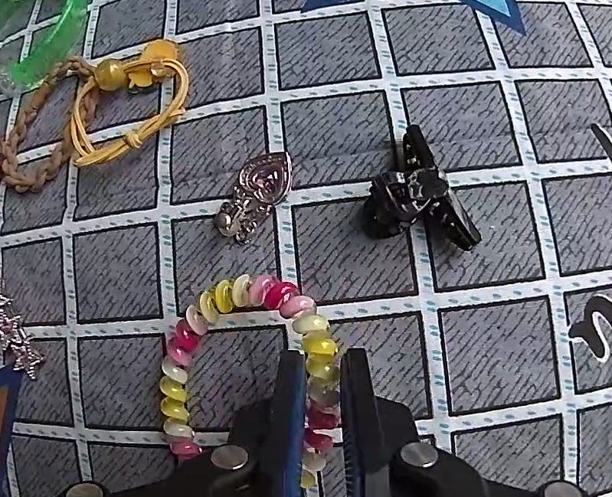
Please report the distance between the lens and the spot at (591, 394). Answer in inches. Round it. 5 inches
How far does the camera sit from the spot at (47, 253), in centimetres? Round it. 17 centimetres
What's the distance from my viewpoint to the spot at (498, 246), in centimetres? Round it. 14 centimetres
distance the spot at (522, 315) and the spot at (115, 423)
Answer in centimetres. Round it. 15 centimetres
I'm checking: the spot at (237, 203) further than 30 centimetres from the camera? No
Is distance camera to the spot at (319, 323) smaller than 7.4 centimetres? No
